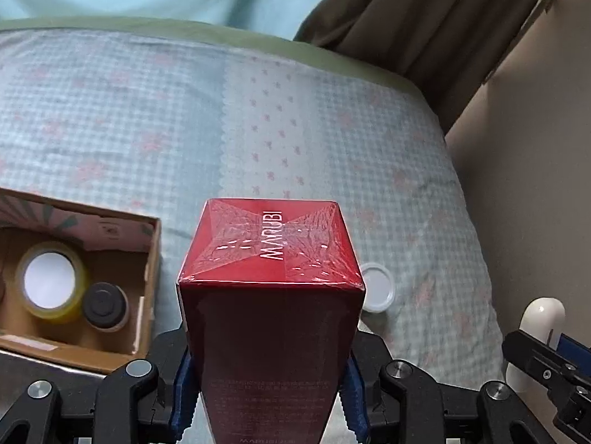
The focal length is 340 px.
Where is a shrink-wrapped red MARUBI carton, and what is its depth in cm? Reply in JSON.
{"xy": [270, 323], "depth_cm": 7.4}
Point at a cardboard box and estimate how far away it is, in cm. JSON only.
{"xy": [148, 268], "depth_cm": 32.6}
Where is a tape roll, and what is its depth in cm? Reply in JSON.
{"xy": [51, 282], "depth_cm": 33.4}
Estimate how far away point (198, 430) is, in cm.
34.3
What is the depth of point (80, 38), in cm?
54.9
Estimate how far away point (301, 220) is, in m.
0.09
